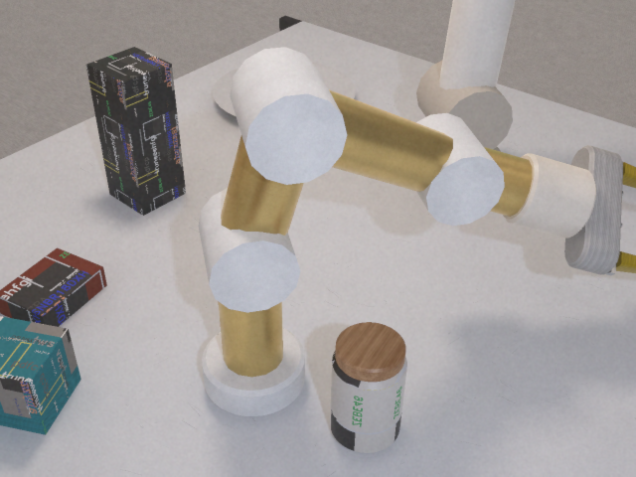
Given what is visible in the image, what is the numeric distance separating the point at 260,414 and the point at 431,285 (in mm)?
263

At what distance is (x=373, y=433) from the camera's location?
66.4cm

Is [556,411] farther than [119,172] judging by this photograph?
No

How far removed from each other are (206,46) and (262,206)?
323.2 cm

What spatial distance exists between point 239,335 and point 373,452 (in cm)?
15.6

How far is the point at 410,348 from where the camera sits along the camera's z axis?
790 mm

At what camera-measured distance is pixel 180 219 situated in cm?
96.4

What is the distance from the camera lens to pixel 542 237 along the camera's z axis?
3.095ft

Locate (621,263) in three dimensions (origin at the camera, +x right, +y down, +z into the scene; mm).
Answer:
(288, 24, 733)

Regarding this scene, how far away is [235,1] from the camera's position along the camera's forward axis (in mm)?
4135

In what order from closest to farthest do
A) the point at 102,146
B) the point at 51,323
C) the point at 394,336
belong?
the point at 394,336
the point at 51,323
the point at 102,146

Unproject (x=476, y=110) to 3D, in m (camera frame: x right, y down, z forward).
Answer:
(0.194, -0.156, 0.945)

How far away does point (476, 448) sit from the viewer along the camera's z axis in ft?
2.270

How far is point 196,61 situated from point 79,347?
9.568ft

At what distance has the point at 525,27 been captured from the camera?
3.898m

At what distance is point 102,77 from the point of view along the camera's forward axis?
0.881 m
